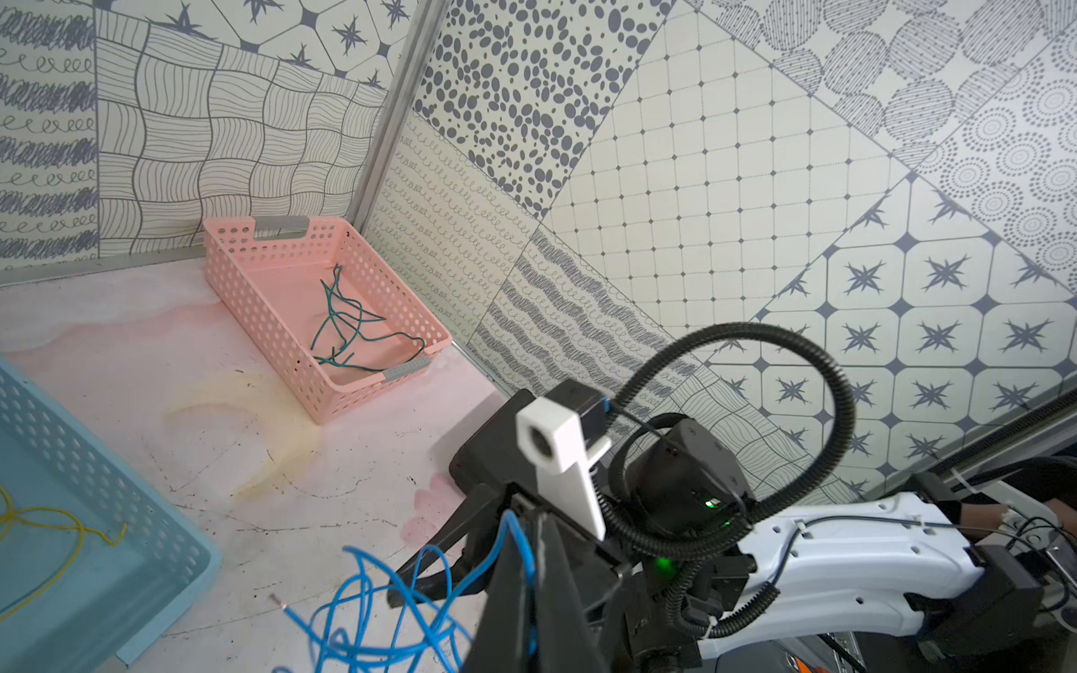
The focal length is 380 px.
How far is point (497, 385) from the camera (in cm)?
73.9
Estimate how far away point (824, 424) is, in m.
0.582
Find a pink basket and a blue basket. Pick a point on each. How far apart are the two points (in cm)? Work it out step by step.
Pink basket: at (271, 258), depth ≈ 57.8 cm
Blue basket: at (129, 587), depth ≈ 29.5 cm
Gap in the image plane ≈ 30.1 cm
Depth gap = 57.8 - 29.5 = 28.3 cm
Total distance = √(gap in the image plane² + depth gap²) = √(30.1² + 28.3²) = 41.3 cm
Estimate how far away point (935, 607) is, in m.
0.320
